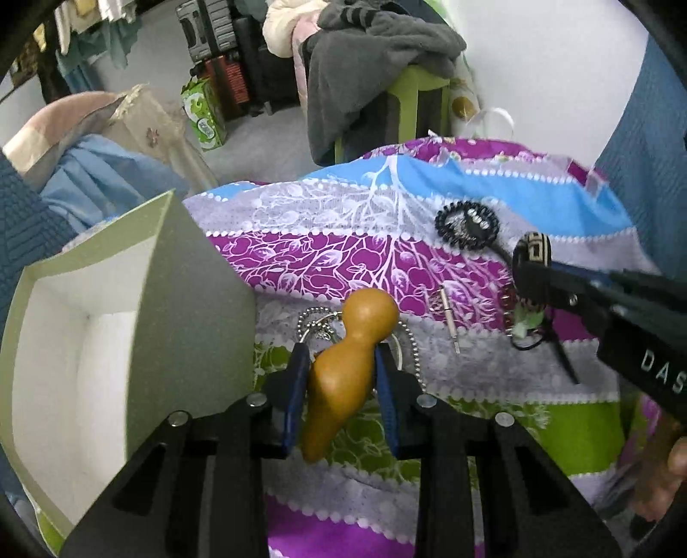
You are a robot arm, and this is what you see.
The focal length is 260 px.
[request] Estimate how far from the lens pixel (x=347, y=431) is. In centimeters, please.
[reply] 13.7 cm
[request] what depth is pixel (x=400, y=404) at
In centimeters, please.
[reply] 7.8 cm
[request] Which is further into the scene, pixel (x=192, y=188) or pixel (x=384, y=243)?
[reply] pixel (x=192, y=188)
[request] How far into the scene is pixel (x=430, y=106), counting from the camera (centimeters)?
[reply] 51.2 cm
